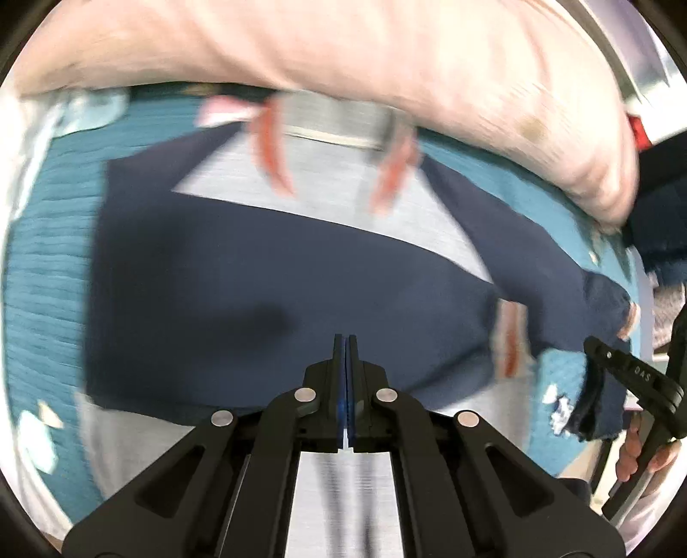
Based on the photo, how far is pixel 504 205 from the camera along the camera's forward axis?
1.025ft

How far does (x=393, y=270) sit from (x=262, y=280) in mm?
119

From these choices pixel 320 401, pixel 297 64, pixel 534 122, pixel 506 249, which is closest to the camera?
pixel 320 401

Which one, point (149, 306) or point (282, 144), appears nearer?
point (149, 306)

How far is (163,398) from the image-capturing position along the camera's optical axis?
0.158m

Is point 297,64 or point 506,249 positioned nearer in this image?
point 297,64

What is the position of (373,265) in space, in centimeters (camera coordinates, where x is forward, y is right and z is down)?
(24.0, 2.6, -1.0)

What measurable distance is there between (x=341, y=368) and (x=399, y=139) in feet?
0.724

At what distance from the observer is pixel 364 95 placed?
184mm

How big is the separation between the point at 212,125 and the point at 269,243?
13.9 centimetres

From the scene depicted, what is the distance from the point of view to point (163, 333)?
0.545 feet

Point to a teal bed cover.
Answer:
[47, 257]

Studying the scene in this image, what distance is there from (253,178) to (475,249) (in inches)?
9.74

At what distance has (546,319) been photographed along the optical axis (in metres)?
0.306

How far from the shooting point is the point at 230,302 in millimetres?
194

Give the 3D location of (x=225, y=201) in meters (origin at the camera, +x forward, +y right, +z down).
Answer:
(0.201, -0.101, -0.064)

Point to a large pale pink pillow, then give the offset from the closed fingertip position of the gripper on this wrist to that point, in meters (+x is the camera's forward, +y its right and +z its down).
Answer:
[386,64], offset (0.029, 0.034, -0.206)

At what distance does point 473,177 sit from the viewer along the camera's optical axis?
303 millimetres

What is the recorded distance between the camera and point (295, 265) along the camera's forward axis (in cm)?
21.8
